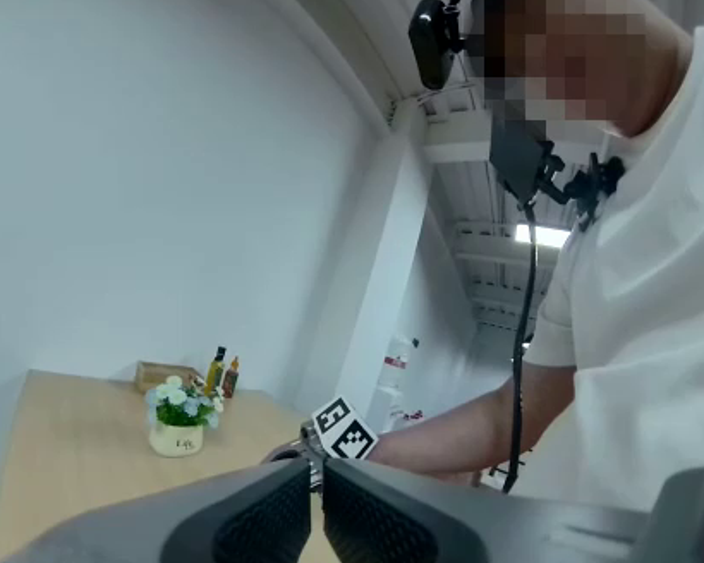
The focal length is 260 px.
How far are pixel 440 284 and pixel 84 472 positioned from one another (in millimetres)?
3170

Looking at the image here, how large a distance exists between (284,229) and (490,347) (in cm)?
404.3

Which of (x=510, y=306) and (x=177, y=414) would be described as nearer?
(x=177, y=414)

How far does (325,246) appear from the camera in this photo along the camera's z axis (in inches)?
55.91

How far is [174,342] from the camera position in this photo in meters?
0.809

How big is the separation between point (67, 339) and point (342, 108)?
5.661 ft

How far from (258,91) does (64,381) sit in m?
1.354

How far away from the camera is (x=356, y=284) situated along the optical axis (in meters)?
1.425

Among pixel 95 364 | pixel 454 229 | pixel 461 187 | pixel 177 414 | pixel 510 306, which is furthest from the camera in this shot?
pixel 510 306

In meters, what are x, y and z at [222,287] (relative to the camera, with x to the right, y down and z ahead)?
(-0.519, 0.014, 0.964)

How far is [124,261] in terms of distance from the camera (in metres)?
0.663

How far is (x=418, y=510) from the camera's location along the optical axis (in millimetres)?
57

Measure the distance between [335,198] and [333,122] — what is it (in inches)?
17.26

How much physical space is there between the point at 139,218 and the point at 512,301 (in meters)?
4.574

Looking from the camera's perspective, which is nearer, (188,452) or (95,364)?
(188,452)

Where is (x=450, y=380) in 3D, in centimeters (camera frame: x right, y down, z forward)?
(163.5, 154.1, 395.9)

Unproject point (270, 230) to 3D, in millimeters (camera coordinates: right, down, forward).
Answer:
(-360, -236, 1133)

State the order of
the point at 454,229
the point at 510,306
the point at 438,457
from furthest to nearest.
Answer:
the point at 510,306, the point at 454,229, the point at 438,457

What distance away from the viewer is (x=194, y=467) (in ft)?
1.335

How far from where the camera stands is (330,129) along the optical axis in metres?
1.378

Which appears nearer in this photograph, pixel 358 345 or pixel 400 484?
pixel 400 484

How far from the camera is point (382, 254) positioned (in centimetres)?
147.2

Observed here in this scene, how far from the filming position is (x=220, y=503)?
0.166ft
